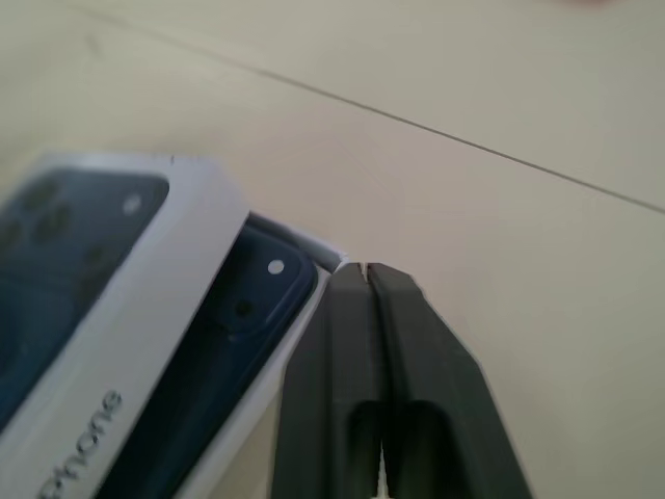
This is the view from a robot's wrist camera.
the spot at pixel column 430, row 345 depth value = 6.5 centimetres
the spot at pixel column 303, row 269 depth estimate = 13.4 centimetres
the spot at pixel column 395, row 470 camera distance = 6.4 centimetres
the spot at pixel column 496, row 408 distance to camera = 6.0 centimetres
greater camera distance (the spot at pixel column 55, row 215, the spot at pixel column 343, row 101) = the spot at pixel column 343, row 101
